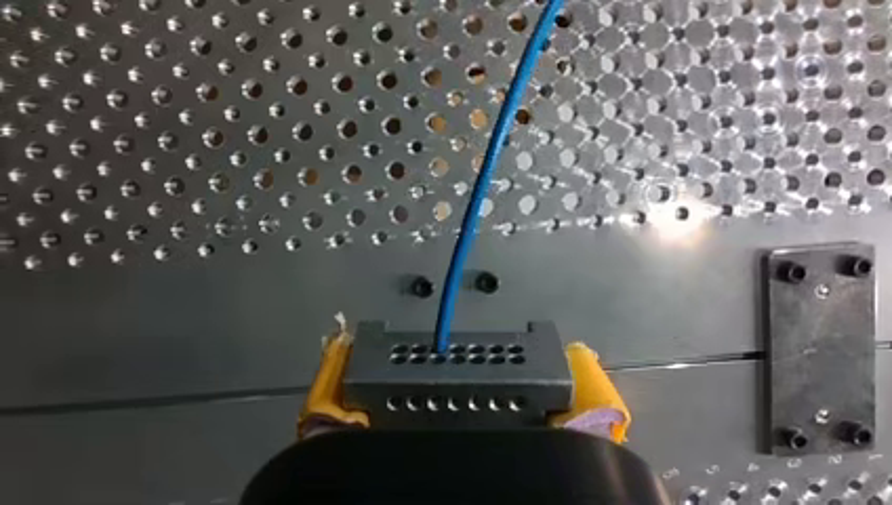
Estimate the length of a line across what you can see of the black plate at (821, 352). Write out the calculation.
Actual span ≈ 10.0 cm
Edges: (816, 245), (816, 453)
Apparent span = 453 − 245 = 208 px
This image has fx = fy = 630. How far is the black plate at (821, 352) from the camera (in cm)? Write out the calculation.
Distance from the camera = focal length × actual span ÷ apparent span = 630 × 10.0 ÷ 208 = 30.3 cm
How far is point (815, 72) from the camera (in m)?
0.286
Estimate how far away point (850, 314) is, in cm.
29.5
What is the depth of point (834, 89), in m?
0.287
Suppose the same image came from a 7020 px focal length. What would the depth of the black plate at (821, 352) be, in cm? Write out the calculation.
Distance from the camera = focal length × actual span ÷ apparent span = 7020 × 10.0 ÷ 208 = 337.5 cm
